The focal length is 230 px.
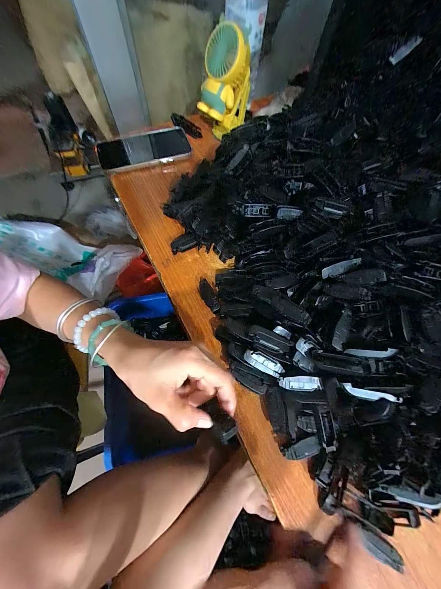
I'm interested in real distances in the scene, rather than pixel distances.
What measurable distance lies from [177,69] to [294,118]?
15.30 inches

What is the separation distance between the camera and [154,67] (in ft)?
2.038

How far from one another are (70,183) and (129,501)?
137.5 centimetres

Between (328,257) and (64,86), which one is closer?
(328,257)

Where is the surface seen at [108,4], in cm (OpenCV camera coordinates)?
(-18.3, -47.0, 36.7)

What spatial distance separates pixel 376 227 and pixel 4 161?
5.659 ft

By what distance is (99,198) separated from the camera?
111.4cm

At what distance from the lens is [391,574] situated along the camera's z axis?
8.52 inches

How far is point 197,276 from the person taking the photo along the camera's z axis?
13.19 inches

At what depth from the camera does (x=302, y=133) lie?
0.335 metres

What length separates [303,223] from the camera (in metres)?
0.281

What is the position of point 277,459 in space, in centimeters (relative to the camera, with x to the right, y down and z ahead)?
(6.2, 18.2, 25.0)

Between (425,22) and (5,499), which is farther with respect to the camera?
(425,22)

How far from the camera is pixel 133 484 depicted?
0.899ft

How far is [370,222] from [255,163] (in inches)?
6.87

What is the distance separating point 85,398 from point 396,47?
2.866 feet

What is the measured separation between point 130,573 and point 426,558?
1.036ft

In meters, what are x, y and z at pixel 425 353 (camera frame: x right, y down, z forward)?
(0.218, 0.063, 0.240)

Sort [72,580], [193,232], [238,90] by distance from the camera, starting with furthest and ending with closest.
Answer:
[238,90] > [193,232] > [72,580]

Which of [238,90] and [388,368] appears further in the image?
[238,90]

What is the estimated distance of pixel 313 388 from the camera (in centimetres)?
24.7

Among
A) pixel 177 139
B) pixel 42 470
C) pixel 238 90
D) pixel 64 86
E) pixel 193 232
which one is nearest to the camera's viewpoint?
pixel 42 470

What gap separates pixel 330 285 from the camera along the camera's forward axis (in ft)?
0.887
